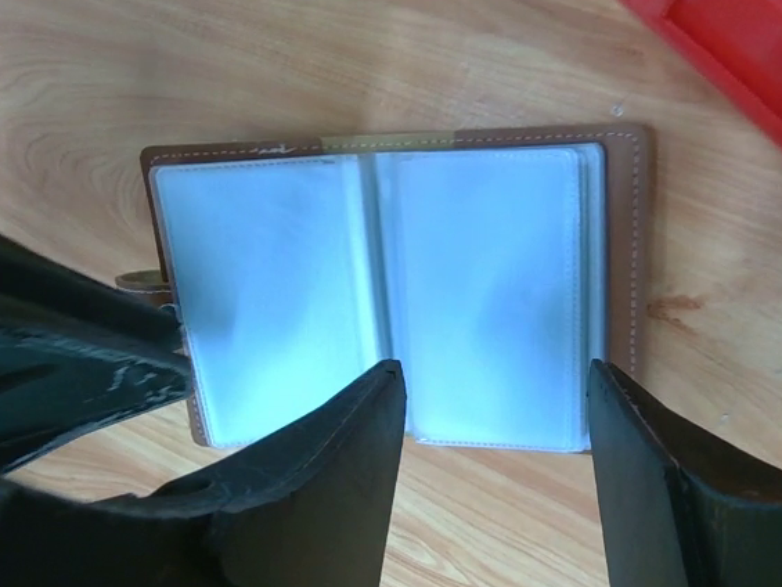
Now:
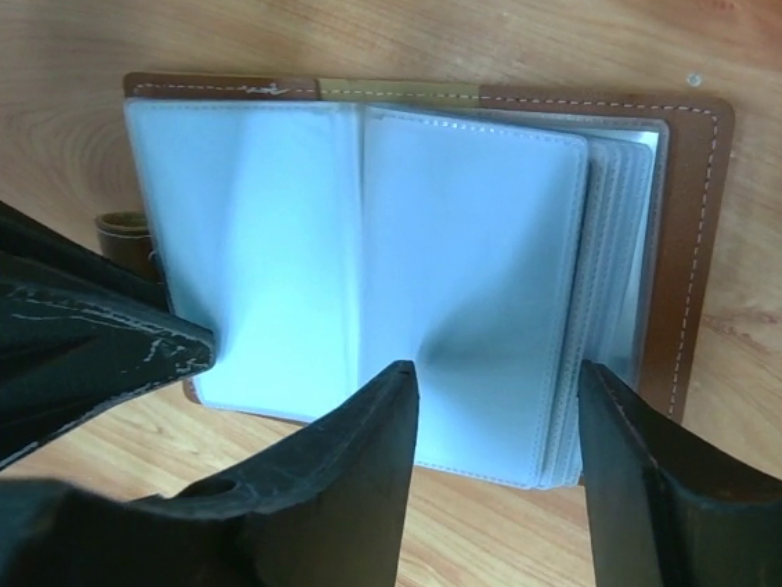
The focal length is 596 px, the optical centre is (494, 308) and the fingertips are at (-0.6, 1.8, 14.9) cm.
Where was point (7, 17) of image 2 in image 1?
[79, 82]
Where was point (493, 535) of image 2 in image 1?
[476, 509]
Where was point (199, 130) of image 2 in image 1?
[216, 188]
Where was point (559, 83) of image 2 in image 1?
[514, 120]
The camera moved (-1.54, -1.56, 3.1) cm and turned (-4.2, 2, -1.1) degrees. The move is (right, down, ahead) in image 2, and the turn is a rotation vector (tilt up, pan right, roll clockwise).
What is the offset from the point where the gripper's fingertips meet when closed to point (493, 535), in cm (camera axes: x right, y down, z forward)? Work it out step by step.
Match in image 1: (476, 509)
Lens distortion: small
With the camera's turn undone = (476, 509) rotated by (4.2, -2, 1.1) degrees = (452, 461)
Parallax in y = 461 - 535 = -74 px
Pixels from centre = 461 - 308 = 153 px
Depth = (focal length × move down - pixels from centre × move ahead) / parallax = (596 × (-1.56) - 153 × 3.1) / (-74) = (-929.76 - 474.3) / (-74) = -1404.06 / (-74) = 19.0 cm
Right of the camera = (x - centre x) × depth / focal length = (493 - 494) × 19.0 / 596 = 0.0 cm
Down from the camera = (y - centre y) × depth / focal length = (535 - 308) × 19.0 / 596 = 7.2 cm
From the fingertips = (right, down, depth) - fingertips = (0.0, 7.2, 19.0) - (-0.6, 1.8, 14.9) = (0.6, 5.4, 4.1) cm
If I closed now, would that point be between the fingertips? no
